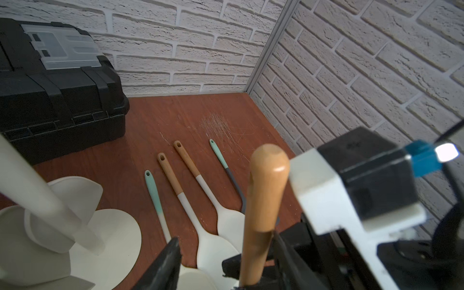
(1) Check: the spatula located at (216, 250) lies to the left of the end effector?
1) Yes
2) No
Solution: 1) Yes
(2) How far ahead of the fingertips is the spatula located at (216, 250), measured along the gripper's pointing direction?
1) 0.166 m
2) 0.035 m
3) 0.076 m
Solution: 1) 0.166 m
